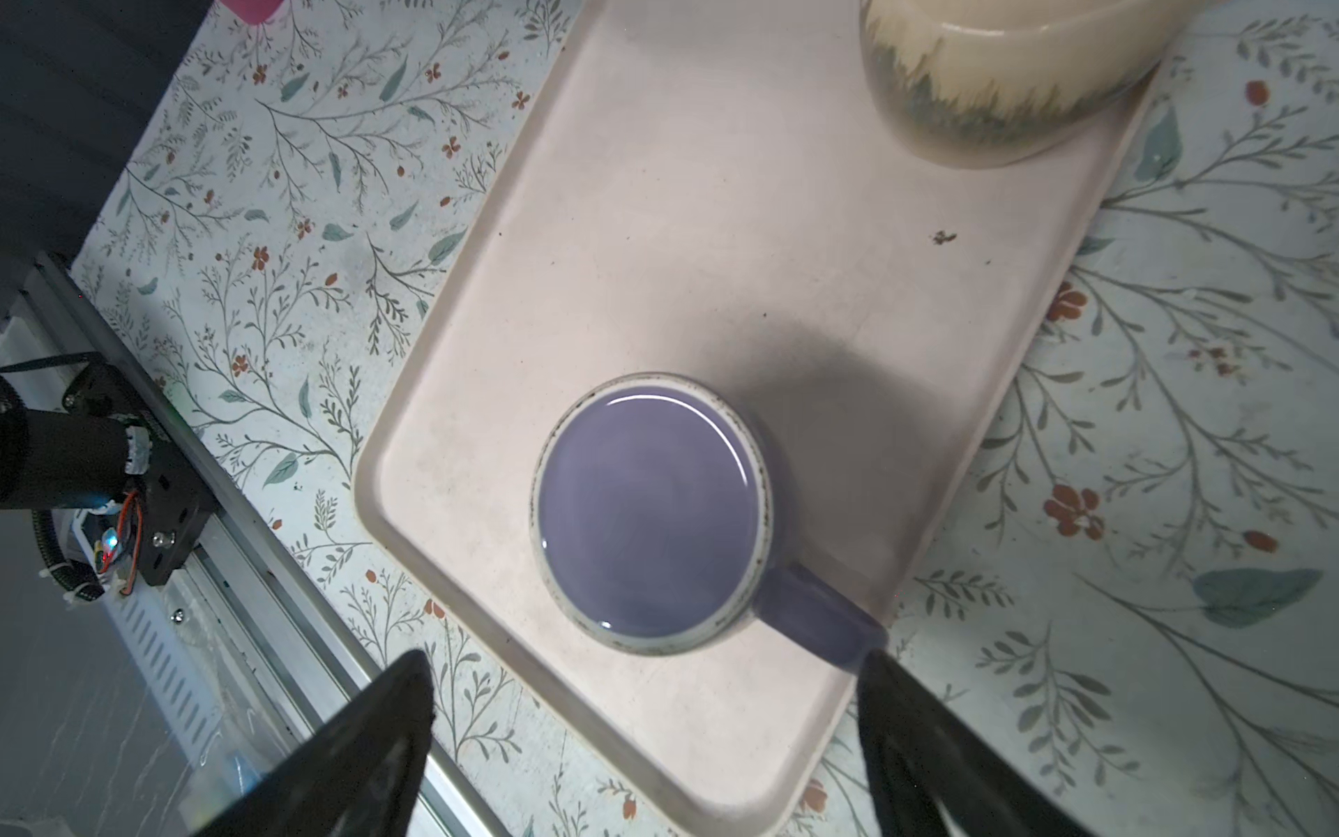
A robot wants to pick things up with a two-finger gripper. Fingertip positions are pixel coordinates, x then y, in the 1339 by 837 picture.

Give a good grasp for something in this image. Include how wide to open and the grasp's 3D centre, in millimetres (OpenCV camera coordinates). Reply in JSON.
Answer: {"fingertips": [[637, 661], [773, 402]], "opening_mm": 90, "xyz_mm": [18, 36, 151]}

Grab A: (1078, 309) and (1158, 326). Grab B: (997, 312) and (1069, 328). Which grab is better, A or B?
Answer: B

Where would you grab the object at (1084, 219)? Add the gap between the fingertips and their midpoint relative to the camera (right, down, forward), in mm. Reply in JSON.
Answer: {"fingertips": [[973, 354], [1047, 382]], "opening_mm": 25, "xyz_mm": [136, -15, 177]}

